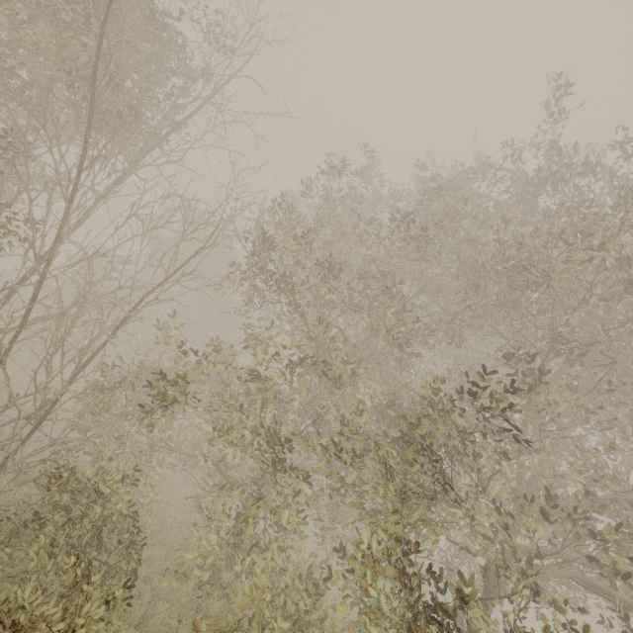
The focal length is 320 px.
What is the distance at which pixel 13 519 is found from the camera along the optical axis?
522 centimetres

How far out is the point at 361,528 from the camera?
881 cm

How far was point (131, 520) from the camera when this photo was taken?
5766mm

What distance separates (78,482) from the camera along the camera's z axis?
5516mm

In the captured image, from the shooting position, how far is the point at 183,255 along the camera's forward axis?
19.3 metres

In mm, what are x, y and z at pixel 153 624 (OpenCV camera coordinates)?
(-3406, 6449, 6625)

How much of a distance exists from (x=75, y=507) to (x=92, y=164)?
601 centimetres

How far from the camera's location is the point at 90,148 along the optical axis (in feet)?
20.8

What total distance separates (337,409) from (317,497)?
455cm

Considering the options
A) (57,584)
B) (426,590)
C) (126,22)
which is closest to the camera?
(57,584)

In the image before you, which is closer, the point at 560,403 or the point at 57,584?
the point at 57,584

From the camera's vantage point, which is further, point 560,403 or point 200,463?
point 200,463

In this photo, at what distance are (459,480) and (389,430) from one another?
2.19 meters

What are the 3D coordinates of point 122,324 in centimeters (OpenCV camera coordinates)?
(-400, 17, 652)

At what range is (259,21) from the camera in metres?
8.09

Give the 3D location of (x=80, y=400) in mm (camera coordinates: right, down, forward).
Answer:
(-5779, 2048, 7754)

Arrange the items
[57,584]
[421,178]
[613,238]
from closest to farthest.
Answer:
[57,584] → [613,238] → [421,178]

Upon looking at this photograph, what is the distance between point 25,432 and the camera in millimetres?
11547

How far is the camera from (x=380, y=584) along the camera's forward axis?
3.66 m

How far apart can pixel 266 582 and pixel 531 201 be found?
9.66m

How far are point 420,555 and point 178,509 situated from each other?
14.6 metres

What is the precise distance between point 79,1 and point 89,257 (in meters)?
4.65

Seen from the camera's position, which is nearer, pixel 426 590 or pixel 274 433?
pixel 274 433
